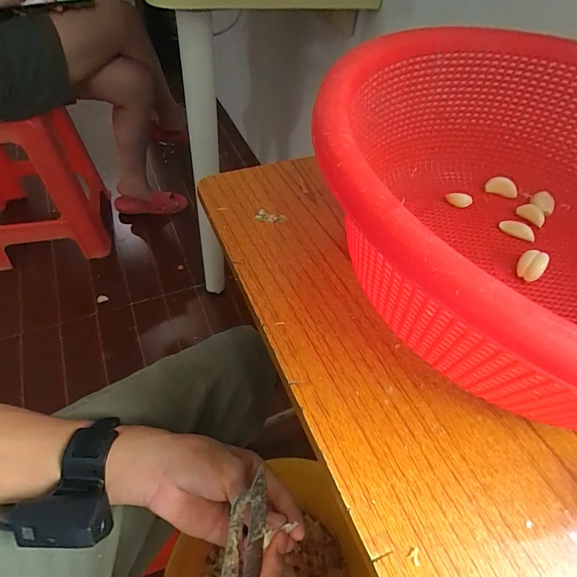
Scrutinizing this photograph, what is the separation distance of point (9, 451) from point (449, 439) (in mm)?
342

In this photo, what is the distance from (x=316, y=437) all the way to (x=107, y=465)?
0.663 feet

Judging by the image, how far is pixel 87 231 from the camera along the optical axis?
1.151 meters

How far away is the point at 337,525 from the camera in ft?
2.578

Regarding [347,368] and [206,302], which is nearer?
[347,368]

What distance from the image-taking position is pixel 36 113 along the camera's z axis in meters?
0.846

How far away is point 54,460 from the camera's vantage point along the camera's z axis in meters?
0.310

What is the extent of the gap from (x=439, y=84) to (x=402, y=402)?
27.6 centimetres

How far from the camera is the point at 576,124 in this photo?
343 mm

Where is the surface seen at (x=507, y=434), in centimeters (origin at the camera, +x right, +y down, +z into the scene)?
(13.5, 9.1, 23.0)

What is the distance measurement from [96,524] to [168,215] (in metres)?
1.177

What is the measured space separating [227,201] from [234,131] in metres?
1.452

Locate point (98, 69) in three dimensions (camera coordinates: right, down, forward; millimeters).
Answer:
(-457, -525, 890)

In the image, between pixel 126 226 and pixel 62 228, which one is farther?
pixel 126 226

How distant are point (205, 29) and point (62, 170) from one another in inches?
25.60

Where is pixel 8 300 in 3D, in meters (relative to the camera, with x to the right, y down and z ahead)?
(-0.896, 0.039, 1.178)

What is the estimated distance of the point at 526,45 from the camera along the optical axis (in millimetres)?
321

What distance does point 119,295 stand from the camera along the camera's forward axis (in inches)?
44.40

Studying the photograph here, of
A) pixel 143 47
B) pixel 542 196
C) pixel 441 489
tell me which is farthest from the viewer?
pixel 143 47

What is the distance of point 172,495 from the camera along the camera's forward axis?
0.309 meters

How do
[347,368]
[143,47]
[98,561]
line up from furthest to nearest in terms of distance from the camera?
[143,47] → [98,561] → [347,368]

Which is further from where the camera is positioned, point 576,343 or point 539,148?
point 539,148

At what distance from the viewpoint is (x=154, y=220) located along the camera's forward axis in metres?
1.301
